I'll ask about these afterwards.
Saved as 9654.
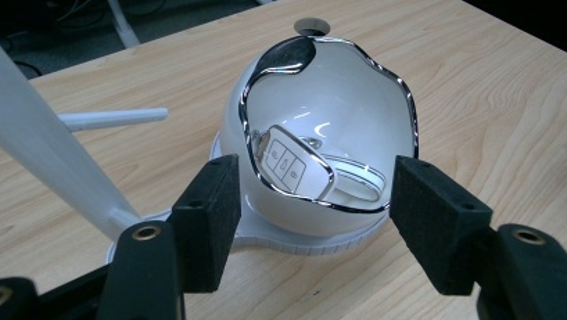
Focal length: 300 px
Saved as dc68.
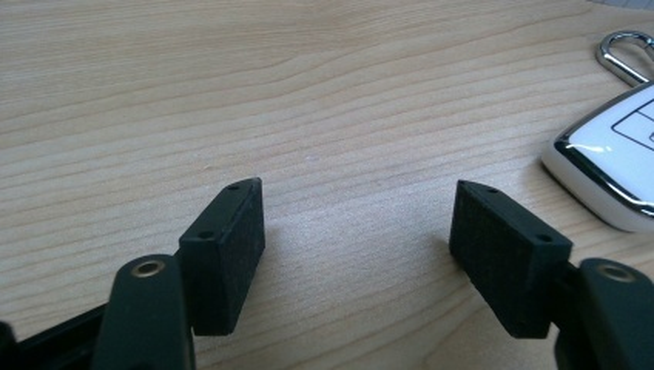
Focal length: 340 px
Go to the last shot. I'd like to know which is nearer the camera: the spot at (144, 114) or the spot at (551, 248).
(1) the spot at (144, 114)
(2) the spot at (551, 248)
(2)
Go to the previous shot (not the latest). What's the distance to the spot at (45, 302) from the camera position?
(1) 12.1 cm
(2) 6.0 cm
(2)
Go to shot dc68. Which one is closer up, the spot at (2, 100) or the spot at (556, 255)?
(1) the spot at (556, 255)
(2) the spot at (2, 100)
(1)
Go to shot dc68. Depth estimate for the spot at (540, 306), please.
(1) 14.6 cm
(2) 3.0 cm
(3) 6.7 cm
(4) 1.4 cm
(3)
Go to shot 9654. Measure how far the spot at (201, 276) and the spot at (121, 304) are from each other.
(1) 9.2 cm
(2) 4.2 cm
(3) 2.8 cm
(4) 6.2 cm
(3)
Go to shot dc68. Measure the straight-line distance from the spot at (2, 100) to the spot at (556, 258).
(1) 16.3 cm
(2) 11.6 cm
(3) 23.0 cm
(3)
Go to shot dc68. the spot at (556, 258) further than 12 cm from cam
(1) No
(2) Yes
(1)
